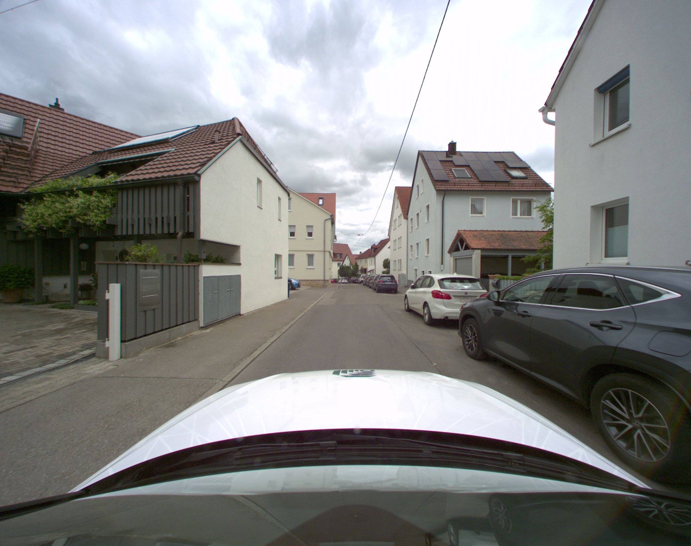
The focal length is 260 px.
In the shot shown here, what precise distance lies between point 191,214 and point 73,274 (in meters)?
5.72

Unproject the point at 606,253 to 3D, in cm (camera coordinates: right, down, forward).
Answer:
(552, -38, 559)

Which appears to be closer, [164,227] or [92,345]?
[92,345]

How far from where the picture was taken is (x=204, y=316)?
21.5 ft

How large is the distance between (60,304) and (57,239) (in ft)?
8.62

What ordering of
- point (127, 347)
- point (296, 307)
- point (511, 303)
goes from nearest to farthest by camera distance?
point (511, 303) < point (127, 347) < point (296, 307)

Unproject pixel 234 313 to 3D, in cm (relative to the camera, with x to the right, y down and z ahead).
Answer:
(-360, 130, 807)

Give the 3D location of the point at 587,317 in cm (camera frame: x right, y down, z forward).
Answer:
(233, 45, 254)

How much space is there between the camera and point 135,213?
6.97 m

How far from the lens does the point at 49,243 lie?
9.85 metres

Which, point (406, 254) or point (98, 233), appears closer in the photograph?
point (98, 233)

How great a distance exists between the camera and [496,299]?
4.00 meters

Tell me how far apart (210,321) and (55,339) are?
2.76m

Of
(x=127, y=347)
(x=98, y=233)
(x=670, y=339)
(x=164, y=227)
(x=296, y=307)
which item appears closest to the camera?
(x=670, y=339)

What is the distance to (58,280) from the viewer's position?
10109 mm

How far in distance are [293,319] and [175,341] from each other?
340 centimetres

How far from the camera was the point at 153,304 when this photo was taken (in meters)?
4.98

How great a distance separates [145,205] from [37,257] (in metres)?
6.93

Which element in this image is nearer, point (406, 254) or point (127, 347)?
point (127, 347)

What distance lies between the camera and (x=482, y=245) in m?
13.6

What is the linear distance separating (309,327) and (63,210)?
26.0 feet

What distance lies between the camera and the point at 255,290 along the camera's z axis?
31.8 ft

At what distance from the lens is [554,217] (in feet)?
21.5
